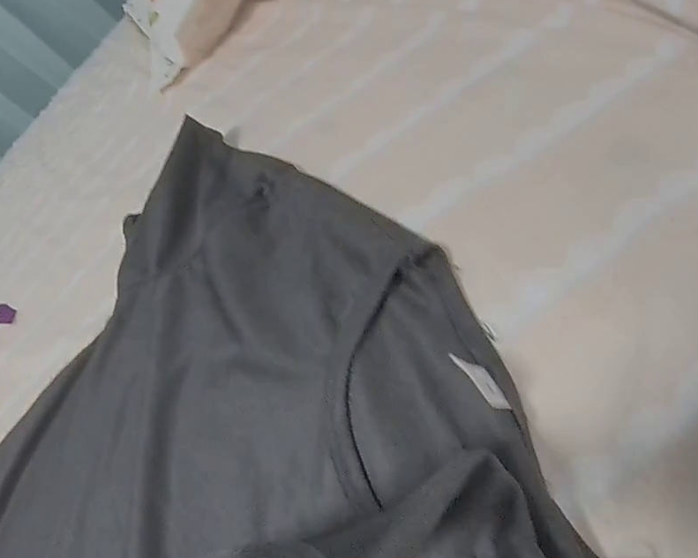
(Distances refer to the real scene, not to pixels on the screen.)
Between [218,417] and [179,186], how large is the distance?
0.19 m

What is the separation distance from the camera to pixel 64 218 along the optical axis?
0.52m

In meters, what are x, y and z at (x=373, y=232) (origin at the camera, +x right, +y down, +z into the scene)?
(0.014, -0.025, 0.251)

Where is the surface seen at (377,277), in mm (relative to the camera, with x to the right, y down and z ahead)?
(15, -1, 235)

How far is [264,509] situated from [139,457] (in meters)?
0.10

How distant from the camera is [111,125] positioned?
584 mm

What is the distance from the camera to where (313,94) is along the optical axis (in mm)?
373

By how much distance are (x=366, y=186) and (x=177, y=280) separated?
14.7 centimetres

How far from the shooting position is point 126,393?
291 millimetres

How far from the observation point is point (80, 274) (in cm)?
42.2

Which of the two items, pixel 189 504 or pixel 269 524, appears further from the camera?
pixel 189 504

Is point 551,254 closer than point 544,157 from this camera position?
Yes

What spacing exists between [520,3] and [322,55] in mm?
171

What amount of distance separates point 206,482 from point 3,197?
0.89 m

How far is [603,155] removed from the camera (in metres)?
0.23

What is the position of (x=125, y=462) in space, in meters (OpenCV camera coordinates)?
(-0.144, 0.119, 0.260)

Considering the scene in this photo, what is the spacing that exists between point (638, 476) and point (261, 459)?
169mm

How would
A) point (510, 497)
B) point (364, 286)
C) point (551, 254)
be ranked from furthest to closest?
point (364, 286), point (551, 254), point (510, 497)

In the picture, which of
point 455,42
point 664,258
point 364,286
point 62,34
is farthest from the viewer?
point 62,34

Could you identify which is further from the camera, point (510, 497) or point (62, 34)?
point (62, 34)

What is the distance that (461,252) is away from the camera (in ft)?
0.77

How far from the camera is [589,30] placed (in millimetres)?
276

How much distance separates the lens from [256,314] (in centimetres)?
26.2
